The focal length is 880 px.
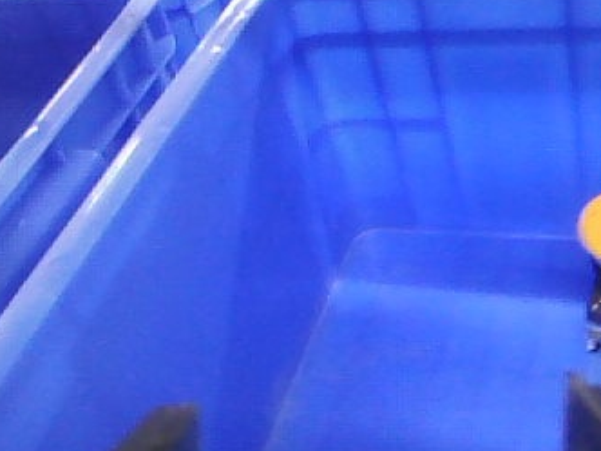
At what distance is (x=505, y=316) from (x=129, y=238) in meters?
0.191

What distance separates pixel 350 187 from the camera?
0.457 m

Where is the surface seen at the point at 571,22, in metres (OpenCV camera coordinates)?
(0.109, -0.082, 0.351)

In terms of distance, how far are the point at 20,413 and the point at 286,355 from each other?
169 mm

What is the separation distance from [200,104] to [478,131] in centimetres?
13.7

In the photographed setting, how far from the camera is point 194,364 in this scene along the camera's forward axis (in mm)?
344

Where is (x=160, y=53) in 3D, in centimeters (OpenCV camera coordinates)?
(-6.4, -7.9, 41.6)

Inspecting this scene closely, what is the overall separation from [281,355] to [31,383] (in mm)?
161

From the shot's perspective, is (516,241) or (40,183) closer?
(40,183)

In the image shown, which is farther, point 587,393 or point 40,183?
point 40,183

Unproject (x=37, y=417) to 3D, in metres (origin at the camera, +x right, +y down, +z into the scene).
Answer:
(-0.076, 0.056, 0.268)

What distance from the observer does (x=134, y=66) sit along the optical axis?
0.397 metres

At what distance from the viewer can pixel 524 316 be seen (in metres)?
0.409

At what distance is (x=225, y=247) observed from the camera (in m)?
0.363

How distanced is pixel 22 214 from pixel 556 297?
23.8cm

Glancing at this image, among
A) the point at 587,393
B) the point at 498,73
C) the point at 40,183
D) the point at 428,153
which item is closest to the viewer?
the point at 587,393

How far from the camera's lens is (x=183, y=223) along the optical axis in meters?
0.335

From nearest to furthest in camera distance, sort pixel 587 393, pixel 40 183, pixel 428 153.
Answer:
1. pixel 587 393
2. pixel 40 183
3. pixel 428 153

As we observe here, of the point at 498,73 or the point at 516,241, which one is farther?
the point at 516,241

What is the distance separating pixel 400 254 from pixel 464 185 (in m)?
0.052

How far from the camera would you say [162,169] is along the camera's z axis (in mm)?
322

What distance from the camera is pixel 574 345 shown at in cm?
39.1

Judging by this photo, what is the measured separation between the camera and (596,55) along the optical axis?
358 millimetres
